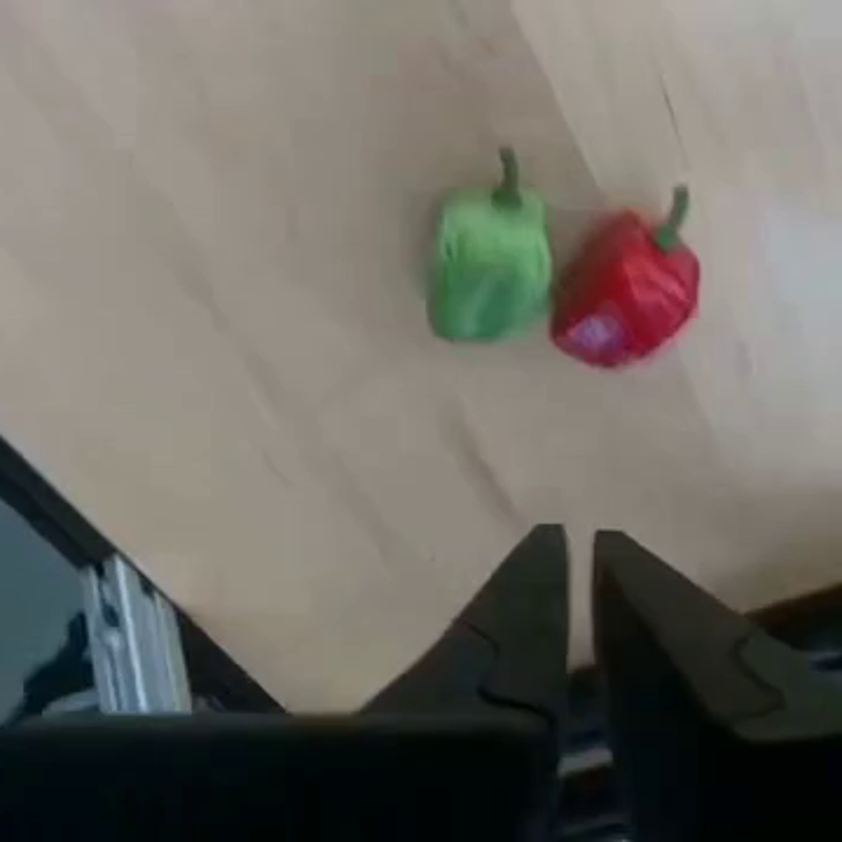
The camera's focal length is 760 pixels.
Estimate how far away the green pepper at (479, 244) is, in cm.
15.9
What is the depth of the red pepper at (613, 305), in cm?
16.7
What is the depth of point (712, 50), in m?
0.158
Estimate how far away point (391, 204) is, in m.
0.180
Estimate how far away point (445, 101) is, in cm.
16.7
